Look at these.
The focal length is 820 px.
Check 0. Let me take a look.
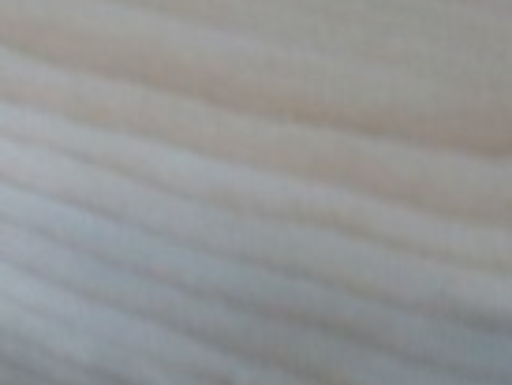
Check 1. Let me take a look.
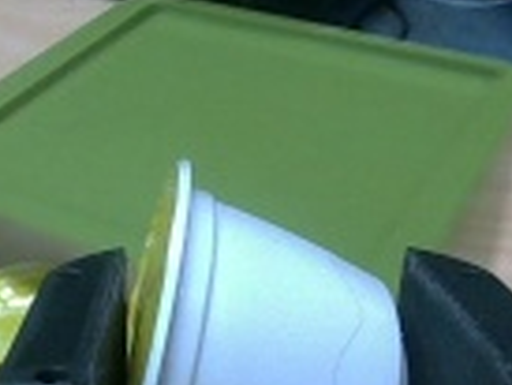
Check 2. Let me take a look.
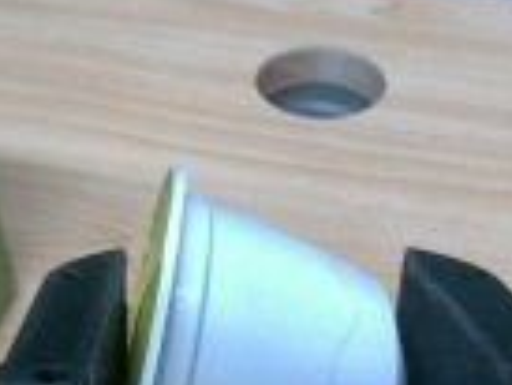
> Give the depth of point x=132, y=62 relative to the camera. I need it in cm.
Roughly 33.7 cm from the viewpoint.
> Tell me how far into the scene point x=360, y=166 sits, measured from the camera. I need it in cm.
It's 28.7 cm away.
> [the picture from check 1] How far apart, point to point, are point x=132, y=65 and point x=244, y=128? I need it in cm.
Close to 5.2 cm.
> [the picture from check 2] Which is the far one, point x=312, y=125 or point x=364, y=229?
My answer is point x=312, y=125.
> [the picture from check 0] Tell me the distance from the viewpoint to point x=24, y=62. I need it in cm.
Close to 15.7 cm.
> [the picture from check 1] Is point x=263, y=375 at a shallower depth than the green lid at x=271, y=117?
yes
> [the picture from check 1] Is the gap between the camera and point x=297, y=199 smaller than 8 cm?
no
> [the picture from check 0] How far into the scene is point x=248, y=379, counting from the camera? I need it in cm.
Somewhere near 12.2 cm.
